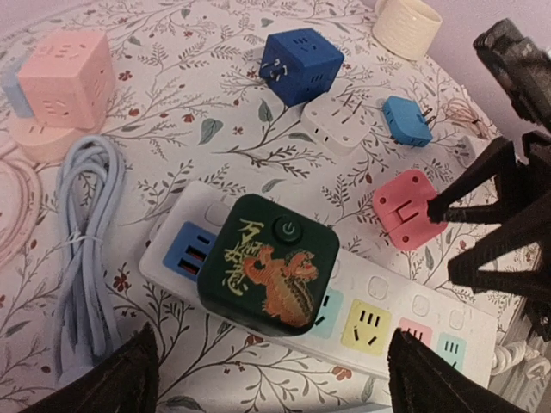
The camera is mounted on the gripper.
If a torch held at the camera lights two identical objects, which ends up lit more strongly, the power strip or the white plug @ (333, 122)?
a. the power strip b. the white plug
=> a
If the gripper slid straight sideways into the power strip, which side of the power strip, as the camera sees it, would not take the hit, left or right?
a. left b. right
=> b
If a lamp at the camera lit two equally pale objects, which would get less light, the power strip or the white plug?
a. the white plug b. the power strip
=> a
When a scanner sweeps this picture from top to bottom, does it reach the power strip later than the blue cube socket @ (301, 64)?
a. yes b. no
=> a
